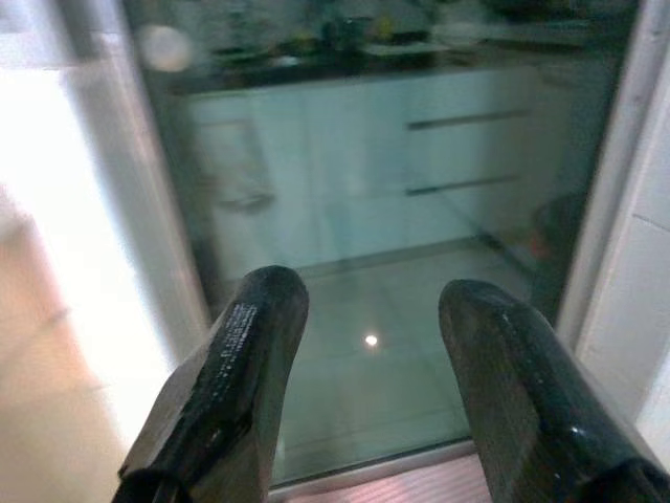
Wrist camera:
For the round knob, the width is five centimetres.
